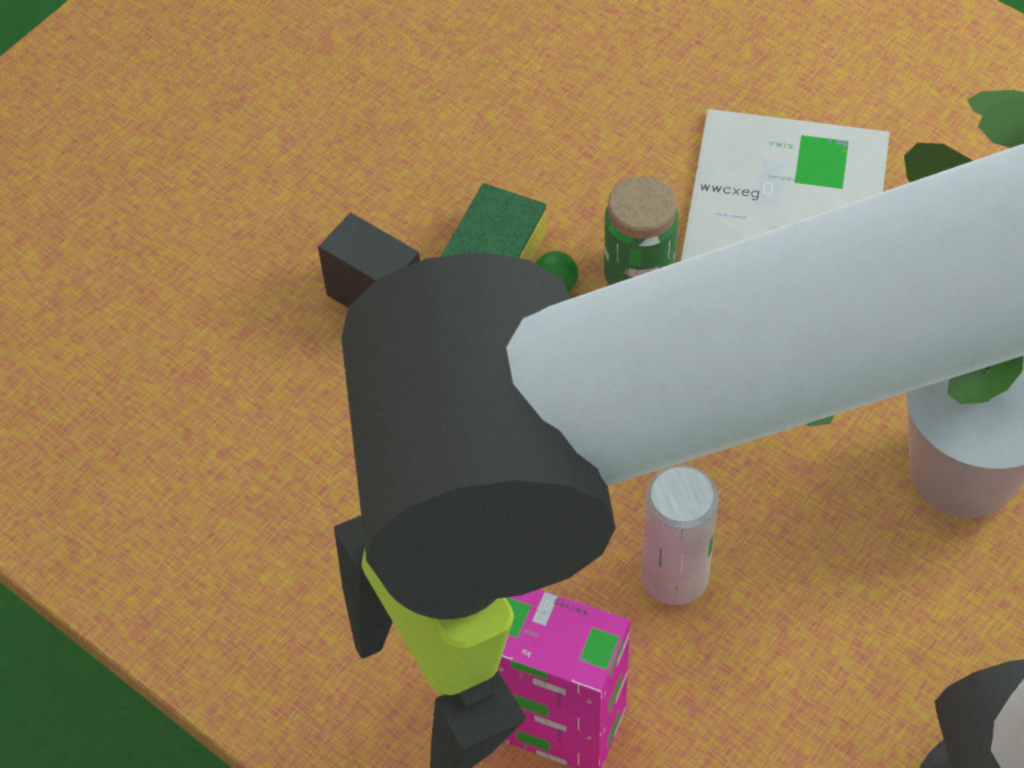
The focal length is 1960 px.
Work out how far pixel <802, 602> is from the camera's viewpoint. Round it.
~1.5 m.
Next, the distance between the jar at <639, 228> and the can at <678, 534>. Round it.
~0.3 m.
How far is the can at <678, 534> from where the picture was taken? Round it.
~1.4 m.
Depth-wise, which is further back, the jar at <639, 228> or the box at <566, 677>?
The jar.
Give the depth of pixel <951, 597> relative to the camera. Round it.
~1.5 m.
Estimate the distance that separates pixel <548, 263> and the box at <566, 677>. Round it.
~0.4 m.
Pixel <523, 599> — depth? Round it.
~1.4 m.
